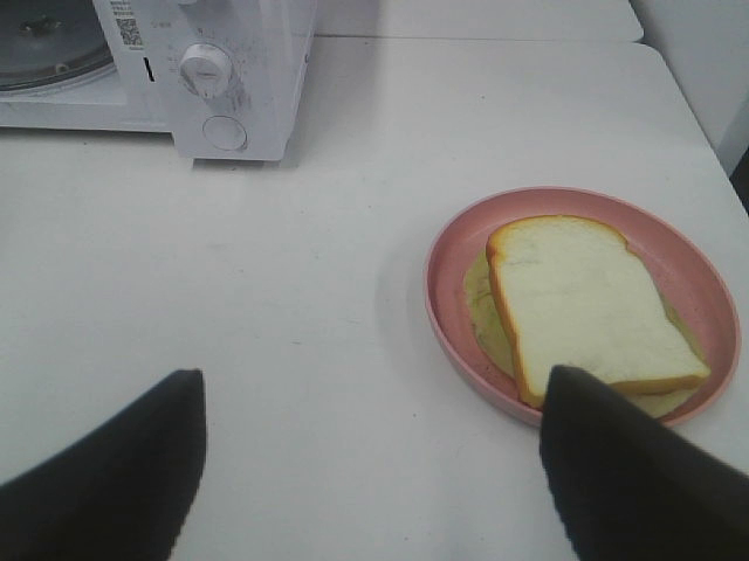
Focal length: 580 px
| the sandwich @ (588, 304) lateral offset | Right: 14 centimeters. |
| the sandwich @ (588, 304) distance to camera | 37 centimeters. |
